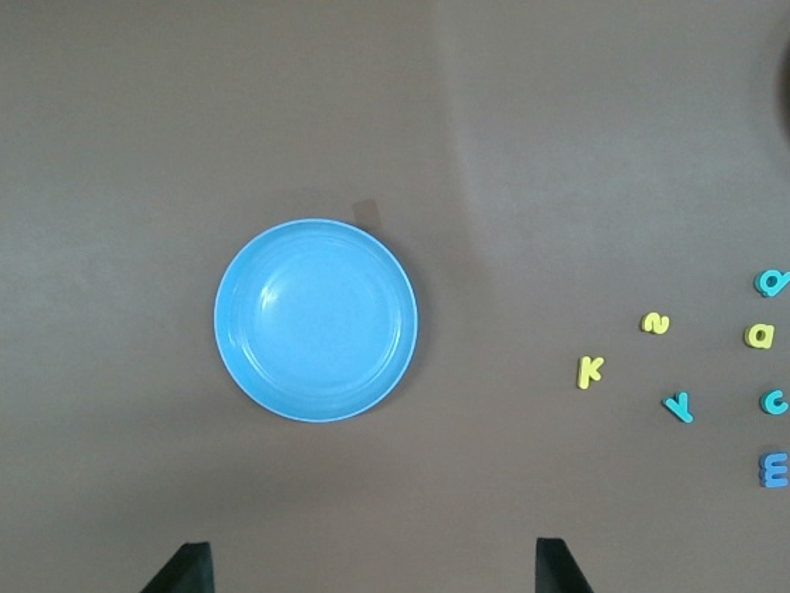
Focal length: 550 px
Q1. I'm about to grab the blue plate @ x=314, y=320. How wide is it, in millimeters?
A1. 198mm

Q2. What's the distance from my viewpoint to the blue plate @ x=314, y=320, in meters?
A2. 0.550m

